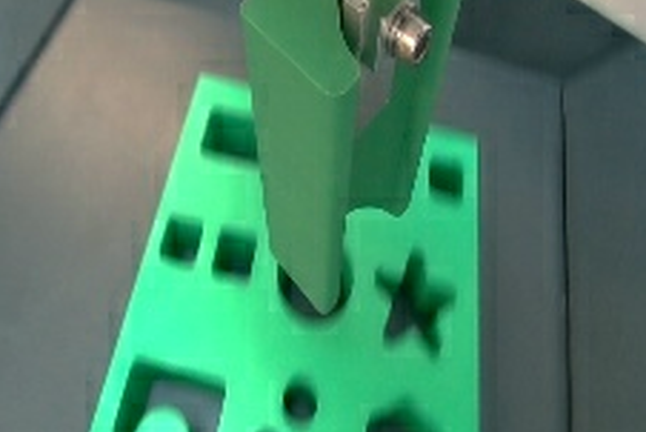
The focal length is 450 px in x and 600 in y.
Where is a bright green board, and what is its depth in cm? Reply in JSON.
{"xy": [210, 310], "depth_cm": 29.4}
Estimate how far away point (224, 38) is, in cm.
45.5
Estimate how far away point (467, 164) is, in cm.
34.5
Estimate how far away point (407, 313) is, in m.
0.345
